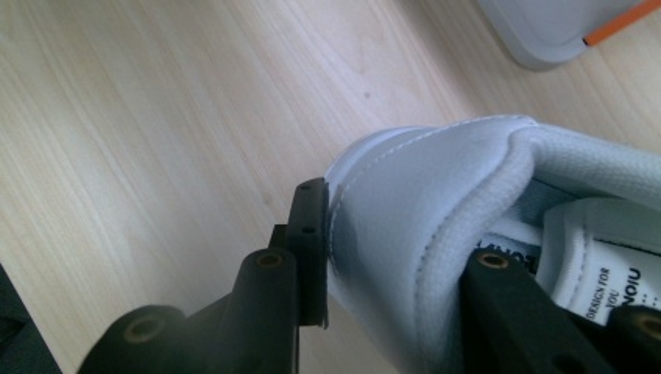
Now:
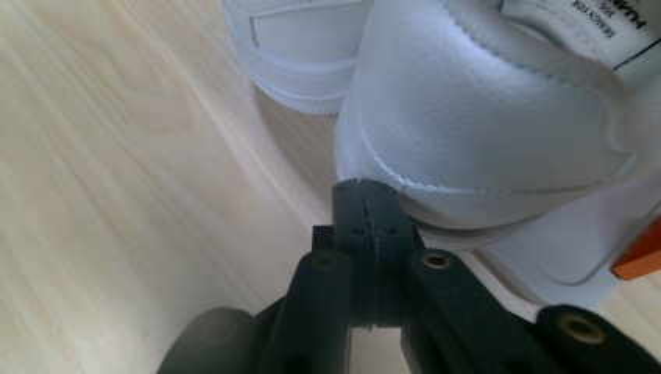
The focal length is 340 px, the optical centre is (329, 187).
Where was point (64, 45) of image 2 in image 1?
out of view
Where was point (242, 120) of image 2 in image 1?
out of view
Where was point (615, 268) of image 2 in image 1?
[586, 39]
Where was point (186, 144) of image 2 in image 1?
out of view
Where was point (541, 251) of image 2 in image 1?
[537, 23]
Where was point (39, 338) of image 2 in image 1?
[138, 29]
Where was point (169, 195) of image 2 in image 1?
out of view
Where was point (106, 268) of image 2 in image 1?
out of view
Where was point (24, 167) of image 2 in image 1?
out of view
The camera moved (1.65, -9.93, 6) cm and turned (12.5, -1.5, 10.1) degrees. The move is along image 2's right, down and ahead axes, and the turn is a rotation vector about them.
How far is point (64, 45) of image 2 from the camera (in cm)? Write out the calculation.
Same point in image 1: out of view, so can't triangulate
Depth by eye ≈ 20.2 cm
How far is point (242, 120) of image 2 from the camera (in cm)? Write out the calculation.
Same point in image 1: out of view, so can't triangulate
Depth by eye ≈ 18.3 cm
